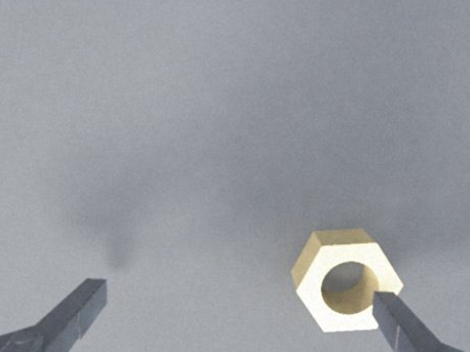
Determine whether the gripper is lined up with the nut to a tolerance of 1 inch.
nope
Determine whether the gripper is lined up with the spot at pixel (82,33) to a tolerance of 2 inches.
nope
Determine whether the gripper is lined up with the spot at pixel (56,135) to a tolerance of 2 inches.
nope
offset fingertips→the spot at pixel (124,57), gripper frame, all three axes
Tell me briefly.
Should be 1.6 inches left, 3.2 inches up and 0.6 inches forward.
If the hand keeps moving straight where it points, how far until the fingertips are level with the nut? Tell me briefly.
0.4 inches.
